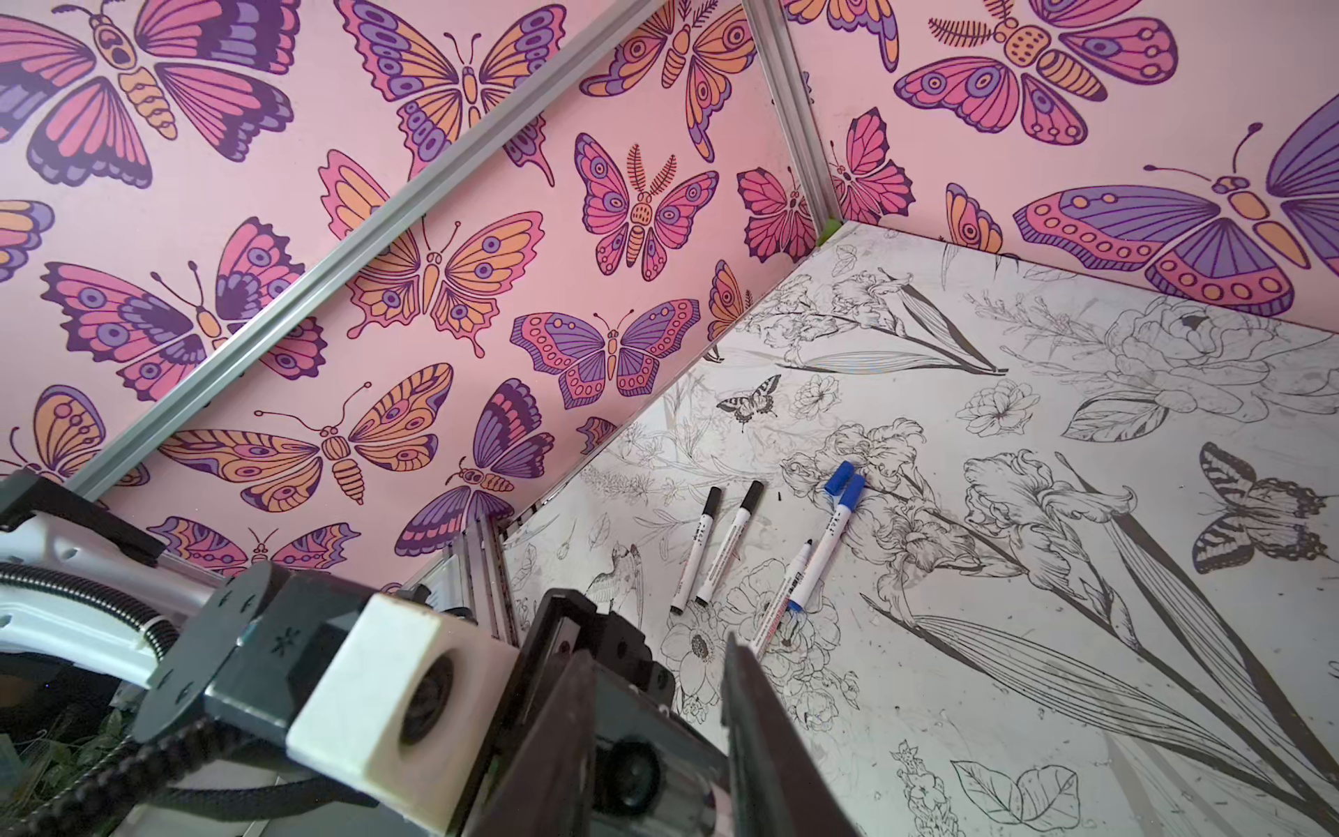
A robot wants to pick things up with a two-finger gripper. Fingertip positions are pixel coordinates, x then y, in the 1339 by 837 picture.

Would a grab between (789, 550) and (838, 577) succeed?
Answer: Yes

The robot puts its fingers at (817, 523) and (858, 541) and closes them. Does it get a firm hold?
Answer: Yes

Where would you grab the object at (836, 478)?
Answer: [[795, 545], [840, 566]]

